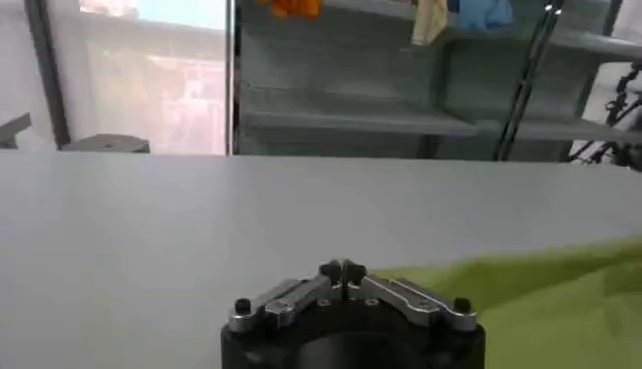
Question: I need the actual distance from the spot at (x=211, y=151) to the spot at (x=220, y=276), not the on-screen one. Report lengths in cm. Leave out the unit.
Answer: 141.2

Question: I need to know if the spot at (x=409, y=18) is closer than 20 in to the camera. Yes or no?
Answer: no

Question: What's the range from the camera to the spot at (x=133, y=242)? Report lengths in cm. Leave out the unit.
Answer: 28.7

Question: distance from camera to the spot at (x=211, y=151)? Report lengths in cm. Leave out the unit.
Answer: 157.9

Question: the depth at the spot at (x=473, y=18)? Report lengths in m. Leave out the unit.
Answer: 1.071

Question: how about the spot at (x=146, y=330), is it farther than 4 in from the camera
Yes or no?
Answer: yes

